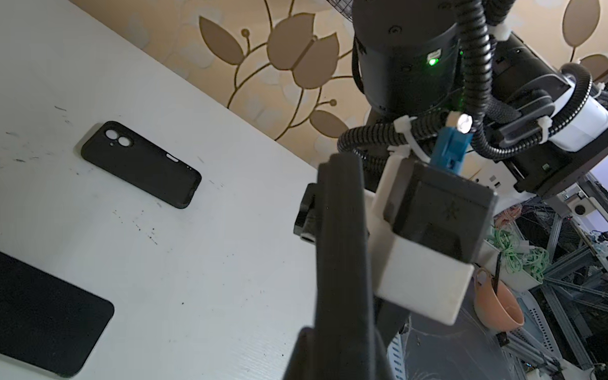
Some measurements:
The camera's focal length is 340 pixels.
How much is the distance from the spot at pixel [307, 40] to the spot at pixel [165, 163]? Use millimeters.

About 363 millimeters

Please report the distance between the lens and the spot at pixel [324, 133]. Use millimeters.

About 813 millimeters

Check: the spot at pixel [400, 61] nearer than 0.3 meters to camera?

Yes

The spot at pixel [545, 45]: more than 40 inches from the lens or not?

No

